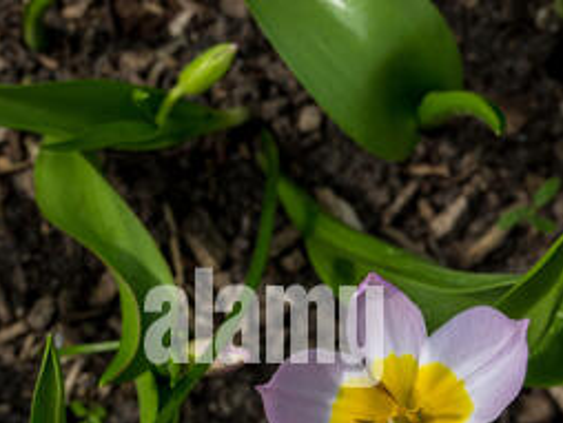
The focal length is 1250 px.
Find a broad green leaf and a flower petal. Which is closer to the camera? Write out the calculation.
Broad green leaf: at (34, 100), depth: about 31.9 cm
Flower petal: at (482, 359), depth: about 28.0 cm
Comparison: 28.0 < 31.9
Closer: flower petal
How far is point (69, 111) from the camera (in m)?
0.327
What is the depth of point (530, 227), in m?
0.392
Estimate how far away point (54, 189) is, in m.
0.329
